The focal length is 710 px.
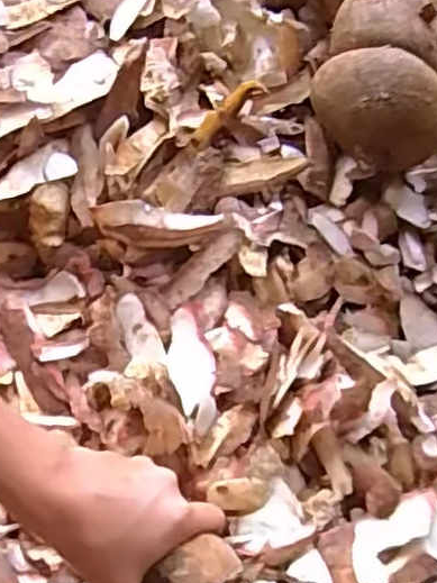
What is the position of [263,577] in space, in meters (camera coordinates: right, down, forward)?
(0.023, 0.163, 0.445)

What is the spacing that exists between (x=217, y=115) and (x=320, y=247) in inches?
4.58

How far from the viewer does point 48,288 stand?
48.7cm

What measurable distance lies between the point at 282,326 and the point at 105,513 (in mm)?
169

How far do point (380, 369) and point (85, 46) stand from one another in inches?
11.97

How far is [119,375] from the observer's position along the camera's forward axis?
0.468 meters

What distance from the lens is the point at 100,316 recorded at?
48.6cm

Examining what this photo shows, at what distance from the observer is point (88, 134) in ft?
1.631

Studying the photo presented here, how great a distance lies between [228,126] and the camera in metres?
0.503

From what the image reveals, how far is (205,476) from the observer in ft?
1.524

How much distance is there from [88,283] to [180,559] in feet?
0.603

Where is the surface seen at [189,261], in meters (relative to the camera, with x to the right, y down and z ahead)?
(-0.022, -0.023, 0.494)

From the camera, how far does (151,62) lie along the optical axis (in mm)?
501

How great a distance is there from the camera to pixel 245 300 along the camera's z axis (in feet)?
1.626

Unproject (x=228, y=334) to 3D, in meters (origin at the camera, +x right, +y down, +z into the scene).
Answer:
(0.005, 0.026, 0.490)

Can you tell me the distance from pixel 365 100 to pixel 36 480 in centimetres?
29.7

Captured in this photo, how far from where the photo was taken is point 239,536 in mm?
457
